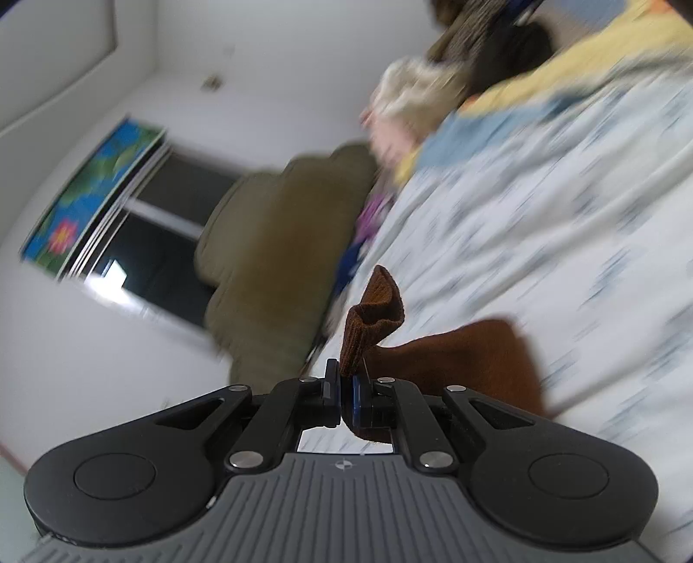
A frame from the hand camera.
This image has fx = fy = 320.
Prompt: Along the viewing direction, how far away is the brown garment located at (373,312)? Give it in cm. A rough figure will do. Digits only.
Response: 13

Prompt: How far would I have to move to get from the quilt located at (563,225) to the brown garment located at (373,312) in a straight line? Give it in cm. A rough figure will do. Digits only.
Response: 15

Prompt: Give an estimate of the distance between pixel (389,127) and pixel (213,135). Give it in cm. A rough figure will do. Digits only.
Response: 155

